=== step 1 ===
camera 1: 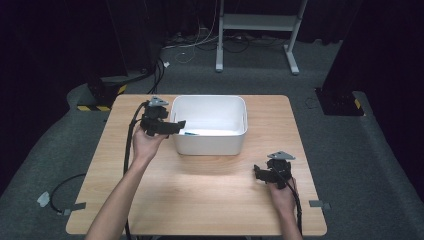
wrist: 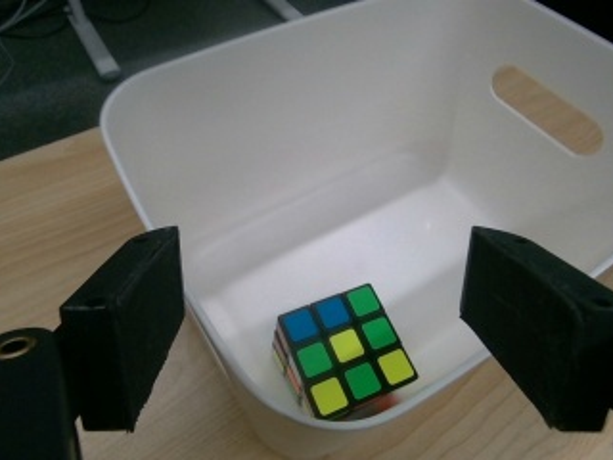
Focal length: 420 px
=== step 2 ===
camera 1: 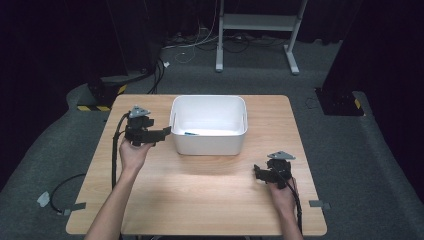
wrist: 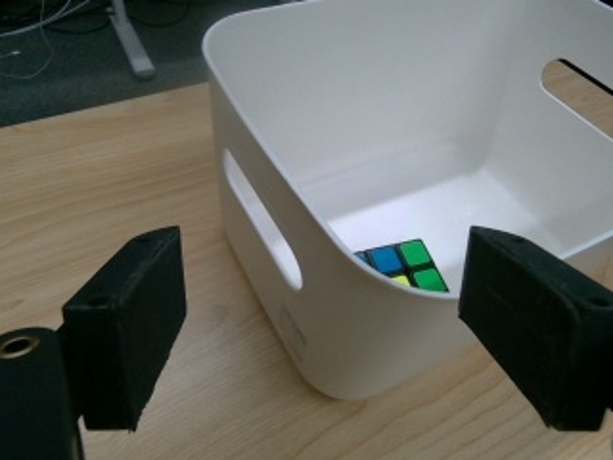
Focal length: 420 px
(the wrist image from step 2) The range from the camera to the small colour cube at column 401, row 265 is 23.6 cm.
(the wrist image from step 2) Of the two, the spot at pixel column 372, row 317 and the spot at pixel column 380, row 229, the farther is the spot at pixel column 380, row 229.
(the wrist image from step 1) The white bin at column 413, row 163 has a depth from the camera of 36.6 cm.
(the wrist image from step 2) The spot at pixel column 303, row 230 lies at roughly 15.2 cm from the camera.
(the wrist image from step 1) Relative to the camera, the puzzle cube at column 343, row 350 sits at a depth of 21.4 cm.
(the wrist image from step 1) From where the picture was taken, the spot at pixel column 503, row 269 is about 8.7 cm away.
